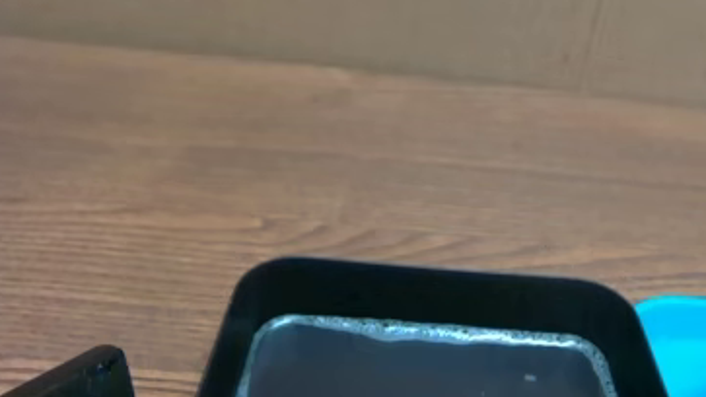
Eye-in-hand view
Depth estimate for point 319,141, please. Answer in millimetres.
499 millimetres.
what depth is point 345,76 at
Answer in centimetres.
60.4 centimetres.
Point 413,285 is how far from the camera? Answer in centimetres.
31.2 centimetres.
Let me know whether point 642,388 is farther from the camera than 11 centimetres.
Yes.
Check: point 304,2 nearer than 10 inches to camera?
No.
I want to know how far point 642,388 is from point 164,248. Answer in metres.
0.269 metres.
